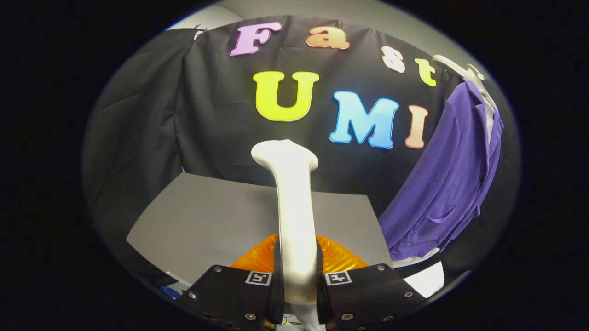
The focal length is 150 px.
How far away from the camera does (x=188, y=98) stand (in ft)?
1.661

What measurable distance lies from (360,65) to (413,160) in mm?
733

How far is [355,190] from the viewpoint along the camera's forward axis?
0.856m

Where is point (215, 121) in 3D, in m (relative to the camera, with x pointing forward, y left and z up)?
(0.613, 0.402, 0.277)

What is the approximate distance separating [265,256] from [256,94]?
711mm

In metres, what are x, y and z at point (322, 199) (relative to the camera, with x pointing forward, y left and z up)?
(0.340, -0.056, -0.074)

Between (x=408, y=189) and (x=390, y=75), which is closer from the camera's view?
(x=408, y=189)

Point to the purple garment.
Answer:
(446, 184)

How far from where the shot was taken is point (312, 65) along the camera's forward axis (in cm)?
55.1

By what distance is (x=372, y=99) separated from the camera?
62.3 centimetres

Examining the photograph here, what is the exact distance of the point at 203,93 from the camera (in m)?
0.518

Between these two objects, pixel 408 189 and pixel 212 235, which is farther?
pixel 408 189

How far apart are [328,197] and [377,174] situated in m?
0.613

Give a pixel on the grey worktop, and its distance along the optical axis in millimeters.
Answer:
[207, 225], 234 millimeters

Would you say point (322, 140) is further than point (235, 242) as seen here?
Yes

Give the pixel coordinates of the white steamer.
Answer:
(294, 207)

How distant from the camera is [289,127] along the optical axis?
68.7 cm

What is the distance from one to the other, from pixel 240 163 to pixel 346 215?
621mm

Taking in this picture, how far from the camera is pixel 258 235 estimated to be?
0.775 feet

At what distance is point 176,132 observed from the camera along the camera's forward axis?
54.8cm
